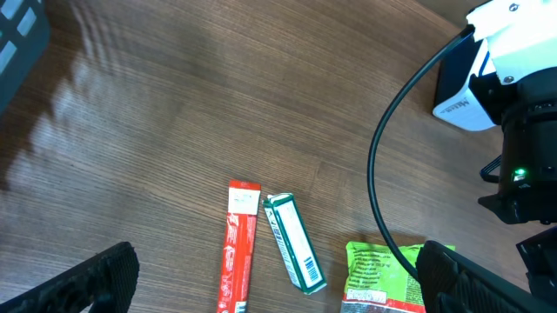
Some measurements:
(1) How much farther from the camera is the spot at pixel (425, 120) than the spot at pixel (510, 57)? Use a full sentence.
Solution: Relative to the camera, the spot at pixel (425, 120) is deeper than the spot at pixel (510, 57) by 17.9 cm.
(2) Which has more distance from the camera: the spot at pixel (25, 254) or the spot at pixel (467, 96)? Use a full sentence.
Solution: Looking at the spot at pixel (467, 96) and the spot at pixel (25, 254), the one further back is the spot at pixel (467, 96).
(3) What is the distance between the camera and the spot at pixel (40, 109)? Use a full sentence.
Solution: From the lens, the spot at pixel (40, 109) is about 25.5 cm away.
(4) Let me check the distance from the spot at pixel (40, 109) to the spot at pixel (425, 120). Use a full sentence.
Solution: The actual distance between the spot at pixel (40, 109) and the spot at pixel (425, 120) is close to 43.6 cm.
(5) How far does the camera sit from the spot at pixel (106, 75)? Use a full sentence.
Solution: The distance between the camera and the spot at pixel (106, 75) comes out to 27.5 cm.
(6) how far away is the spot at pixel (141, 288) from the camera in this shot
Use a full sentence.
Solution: The distance between the camera and the spot at pixel (141, 288) comes out to 25.7 cm.
